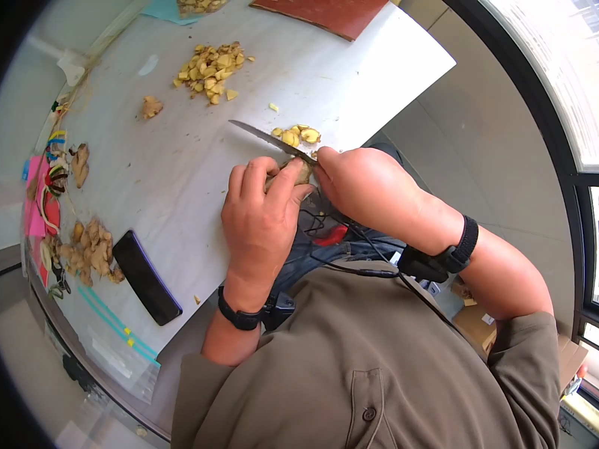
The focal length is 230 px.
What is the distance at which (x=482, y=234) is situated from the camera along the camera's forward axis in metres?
0.195

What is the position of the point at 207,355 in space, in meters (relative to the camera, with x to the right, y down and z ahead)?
(-0.156, 0.213, 0.311)

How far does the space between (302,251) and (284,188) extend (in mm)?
325

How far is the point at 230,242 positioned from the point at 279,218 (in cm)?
7.4

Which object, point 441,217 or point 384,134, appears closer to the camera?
point 441,217

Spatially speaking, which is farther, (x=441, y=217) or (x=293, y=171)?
(x=293, y=171)

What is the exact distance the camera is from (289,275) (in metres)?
0.513

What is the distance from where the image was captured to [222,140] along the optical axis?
0.977 feet

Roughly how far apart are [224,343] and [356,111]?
0.395 meters

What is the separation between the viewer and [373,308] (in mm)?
268

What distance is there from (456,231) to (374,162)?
0.116m

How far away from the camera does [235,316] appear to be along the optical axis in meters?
0.290

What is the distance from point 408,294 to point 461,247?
125mm

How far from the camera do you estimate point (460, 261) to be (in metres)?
0.198

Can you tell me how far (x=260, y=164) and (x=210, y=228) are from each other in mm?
135

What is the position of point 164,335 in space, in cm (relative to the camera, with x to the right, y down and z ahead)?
(-25.6, 20.3, 33.7)

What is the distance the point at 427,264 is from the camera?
24.0 cm

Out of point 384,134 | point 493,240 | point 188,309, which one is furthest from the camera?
point 384,134

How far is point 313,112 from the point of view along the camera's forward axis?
292 mm

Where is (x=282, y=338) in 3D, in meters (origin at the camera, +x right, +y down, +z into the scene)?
(-0.026, 0.153, 0.283)

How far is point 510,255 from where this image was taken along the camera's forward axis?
0.177 meters

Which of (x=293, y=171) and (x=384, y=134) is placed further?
(x=384, y=134)

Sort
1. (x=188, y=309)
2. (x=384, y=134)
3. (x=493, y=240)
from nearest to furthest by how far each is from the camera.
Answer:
(x=493, y=240) < (x=188, y=309) < (x=384, y=134)
